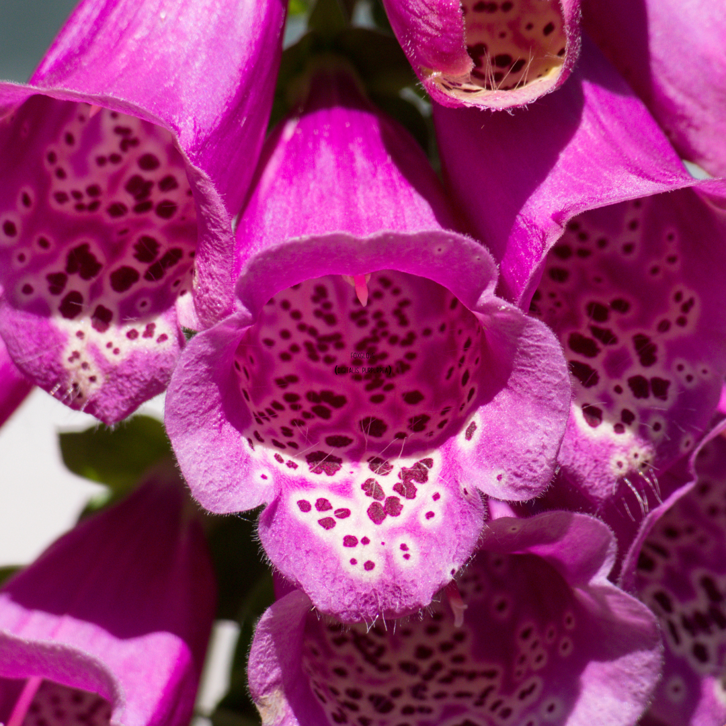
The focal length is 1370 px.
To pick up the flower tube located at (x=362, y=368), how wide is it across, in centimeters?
2.9 centimeters
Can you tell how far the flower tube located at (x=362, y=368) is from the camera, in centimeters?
11.0 centimeters
